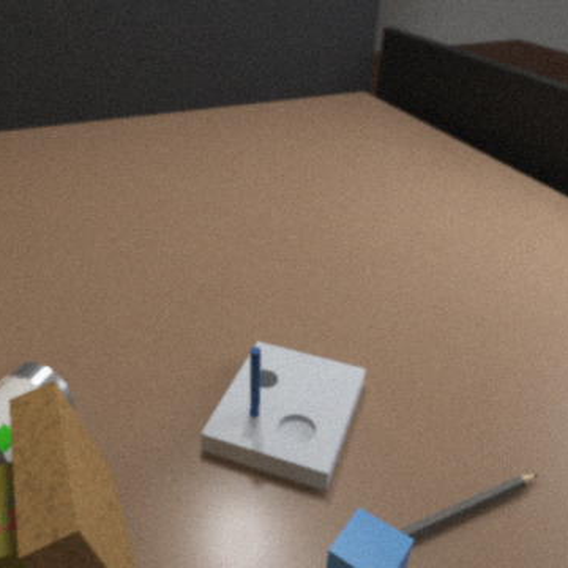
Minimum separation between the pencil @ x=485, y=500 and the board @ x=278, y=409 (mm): 44
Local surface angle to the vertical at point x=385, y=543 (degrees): 90
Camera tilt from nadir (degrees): 57
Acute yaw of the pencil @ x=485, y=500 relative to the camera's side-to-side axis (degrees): 28
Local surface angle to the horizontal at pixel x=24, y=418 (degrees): 14
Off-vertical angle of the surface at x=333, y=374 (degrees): 90
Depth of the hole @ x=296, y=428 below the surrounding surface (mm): 4
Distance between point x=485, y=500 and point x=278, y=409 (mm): 139
